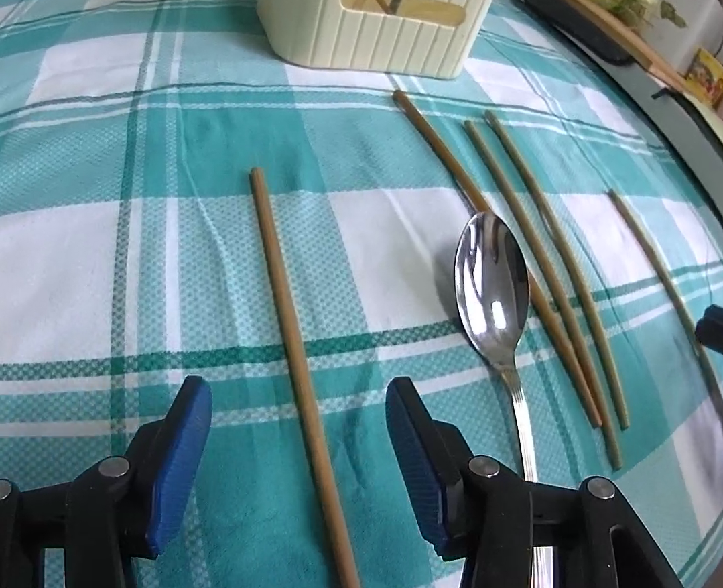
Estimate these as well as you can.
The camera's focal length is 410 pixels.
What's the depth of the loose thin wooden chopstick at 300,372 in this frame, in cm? Approximately 14.4 cm
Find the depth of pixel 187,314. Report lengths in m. Approximately 0.143 m
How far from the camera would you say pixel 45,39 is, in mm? Approximately 210 mm
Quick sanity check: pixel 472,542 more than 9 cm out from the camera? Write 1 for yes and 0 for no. 0
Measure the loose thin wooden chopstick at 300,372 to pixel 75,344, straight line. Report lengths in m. Approximately 0.084 m
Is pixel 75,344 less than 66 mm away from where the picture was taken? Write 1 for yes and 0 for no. 0
